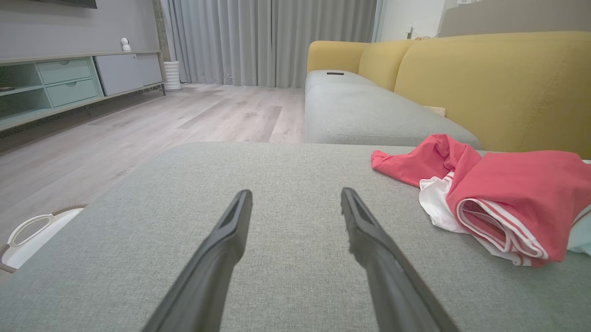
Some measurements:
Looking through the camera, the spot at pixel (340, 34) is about 3.39 meters away.
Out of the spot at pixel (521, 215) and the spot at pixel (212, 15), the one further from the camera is the spot at pixel (212, 15).
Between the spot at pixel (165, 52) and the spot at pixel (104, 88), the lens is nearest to the spot at pixel (104, 88).
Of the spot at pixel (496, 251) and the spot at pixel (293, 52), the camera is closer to the spot at pixel (496, 251).
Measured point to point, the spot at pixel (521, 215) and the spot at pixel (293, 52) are 3.87 meters apart.
